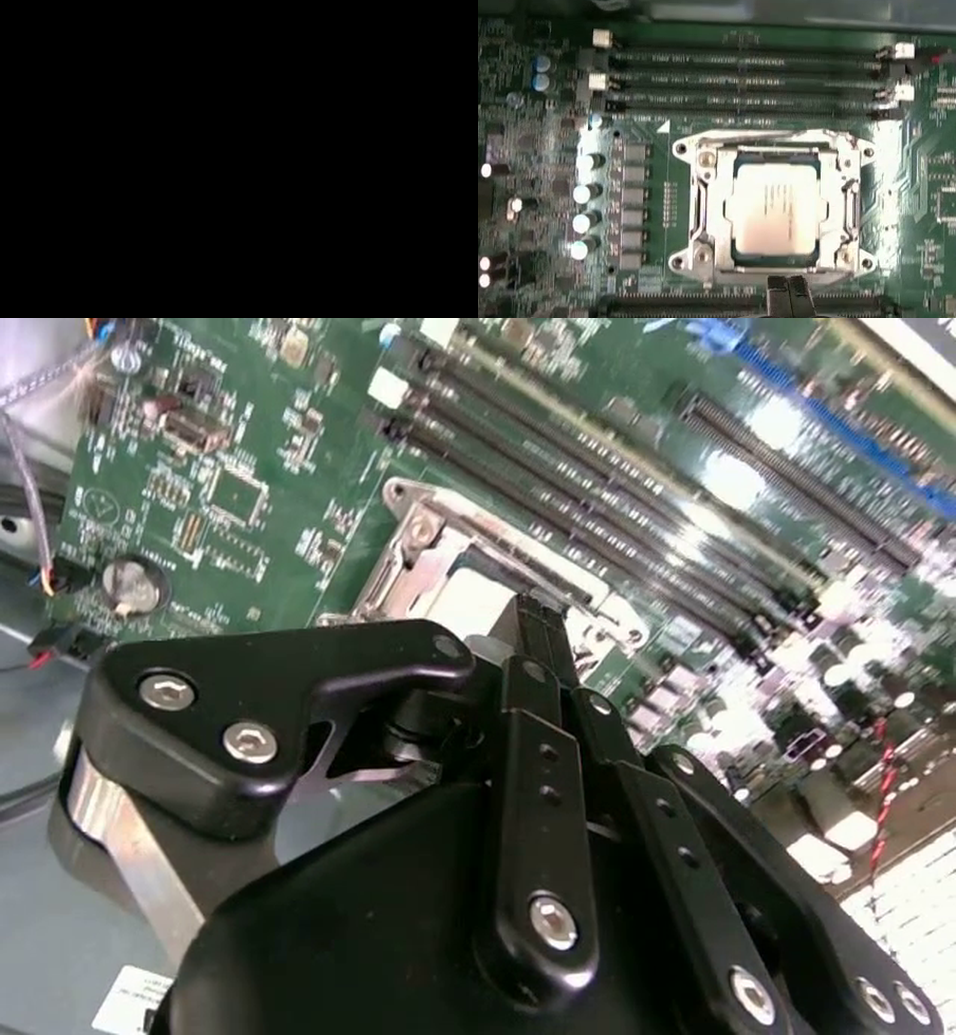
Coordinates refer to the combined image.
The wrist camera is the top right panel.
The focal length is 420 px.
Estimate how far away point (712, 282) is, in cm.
20.4
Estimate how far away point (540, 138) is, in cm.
20.4
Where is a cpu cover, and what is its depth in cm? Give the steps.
Position in the image: (772, 151)
Edges: (689, 207), (860, 207)
Size in the image = 860 − 689 = 171 px
Actual size ≈ 8.4 cm
Distance from the camera = focal length × actual size / size in the image = 420 × 8.4 / 171 = 20.6 cm
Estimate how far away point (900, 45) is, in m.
0.200
